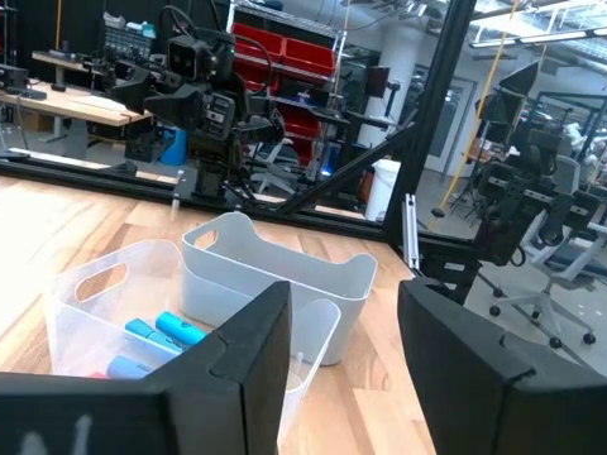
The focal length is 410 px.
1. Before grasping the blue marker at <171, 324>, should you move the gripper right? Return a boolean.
false
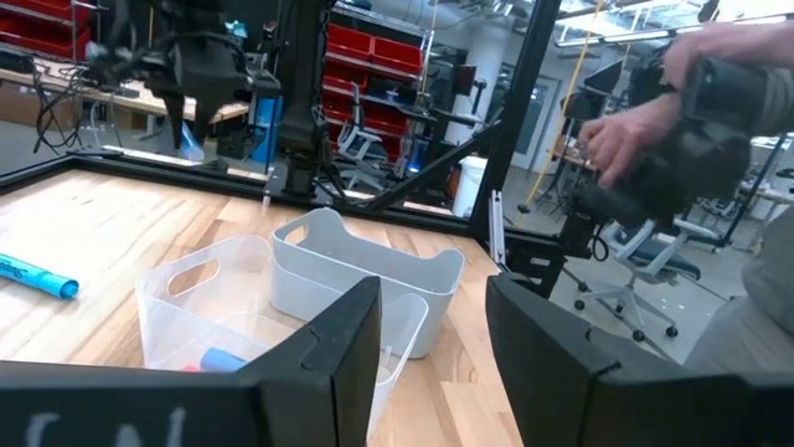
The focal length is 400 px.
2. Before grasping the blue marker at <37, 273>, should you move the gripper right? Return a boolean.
false
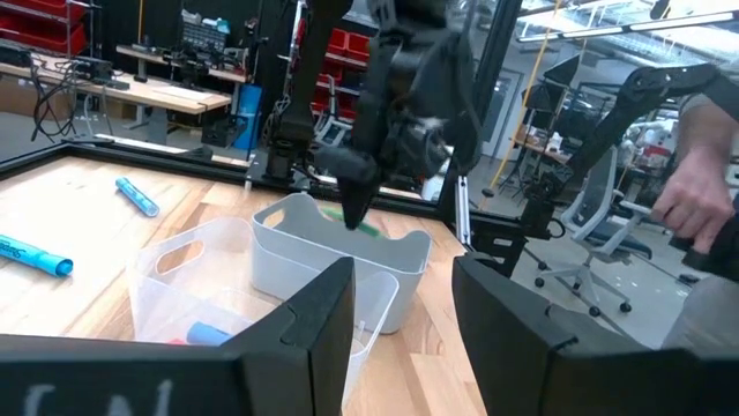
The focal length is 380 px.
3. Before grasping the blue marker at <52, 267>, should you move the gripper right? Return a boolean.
false
